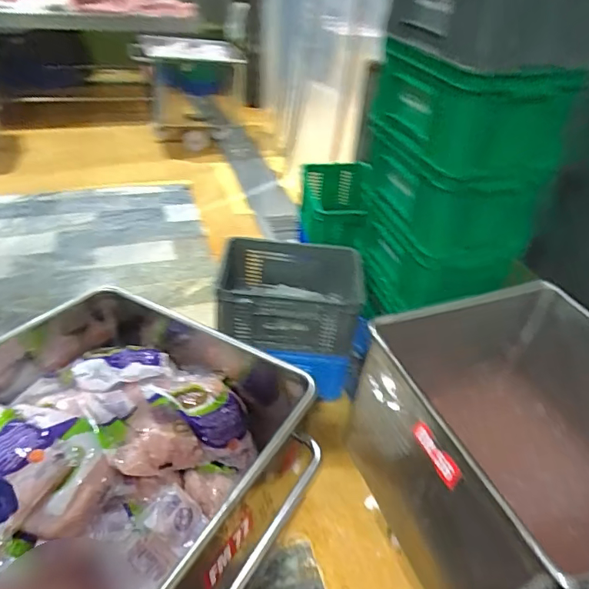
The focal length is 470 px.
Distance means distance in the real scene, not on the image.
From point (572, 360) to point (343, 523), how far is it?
0.866 metres

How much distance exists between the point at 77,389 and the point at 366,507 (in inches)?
39.31

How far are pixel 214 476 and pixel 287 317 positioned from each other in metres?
0.686

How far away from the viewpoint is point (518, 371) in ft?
4.868

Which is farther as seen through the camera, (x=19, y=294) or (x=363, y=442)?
(x=19, y=294)

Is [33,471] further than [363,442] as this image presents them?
No

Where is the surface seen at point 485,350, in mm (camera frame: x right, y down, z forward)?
(615, 179, 1515)

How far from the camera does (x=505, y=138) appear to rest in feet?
3.996

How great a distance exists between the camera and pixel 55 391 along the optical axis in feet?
3.668

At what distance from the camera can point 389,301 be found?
1744mm

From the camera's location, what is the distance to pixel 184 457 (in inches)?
41.72

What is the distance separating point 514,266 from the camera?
57.10 inches

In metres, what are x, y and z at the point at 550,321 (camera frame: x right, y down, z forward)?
(0.779, 0.083, 1.430)

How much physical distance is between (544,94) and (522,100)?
0.167 feet

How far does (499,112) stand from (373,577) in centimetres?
131.8

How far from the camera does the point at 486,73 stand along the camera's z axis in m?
1.116

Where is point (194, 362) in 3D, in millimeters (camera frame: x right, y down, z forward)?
(-266, 182, 1257)

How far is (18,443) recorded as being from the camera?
93.9 centimetres

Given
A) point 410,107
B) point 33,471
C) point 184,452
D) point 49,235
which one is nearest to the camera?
point 33,471

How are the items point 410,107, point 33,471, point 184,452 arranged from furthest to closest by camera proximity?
1. point 410,107
2. point 184,452
3. point 33,471

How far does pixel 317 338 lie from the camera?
1.714 meters

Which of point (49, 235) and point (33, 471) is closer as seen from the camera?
point (33, 471)

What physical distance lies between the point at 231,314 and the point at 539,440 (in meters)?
1.047
